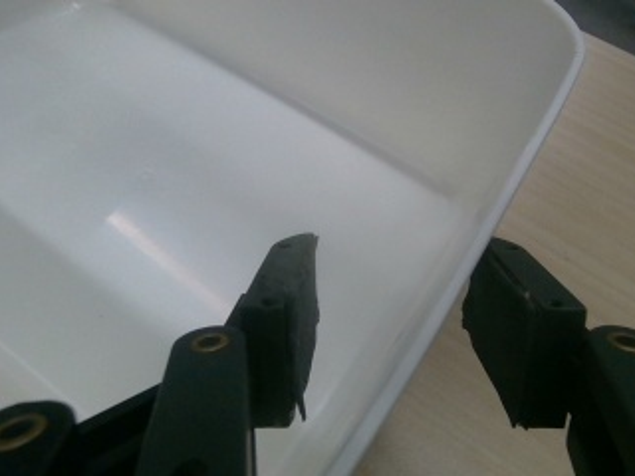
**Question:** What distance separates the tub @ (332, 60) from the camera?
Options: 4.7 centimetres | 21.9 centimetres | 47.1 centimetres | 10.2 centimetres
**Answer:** 21.9 centimetres

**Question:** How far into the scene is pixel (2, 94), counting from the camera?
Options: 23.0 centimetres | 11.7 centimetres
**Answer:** 23.0 centimetres

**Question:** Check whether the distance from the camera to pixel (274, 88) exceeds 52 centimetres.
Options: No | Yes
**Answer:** No

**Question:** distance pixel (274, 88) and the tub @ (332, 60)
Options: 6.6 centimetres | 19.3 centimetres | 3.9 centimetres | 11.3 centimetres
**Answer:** 3.9 centimetres

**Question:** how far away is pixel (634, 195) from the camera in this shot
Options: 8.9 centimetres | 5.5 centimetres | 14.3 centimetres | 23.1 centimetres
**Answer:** 23.1 centimetres

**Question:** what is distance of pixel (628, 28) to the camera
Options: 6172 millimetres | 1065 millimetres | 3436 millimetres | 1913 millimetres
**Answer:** 1913 millimetres

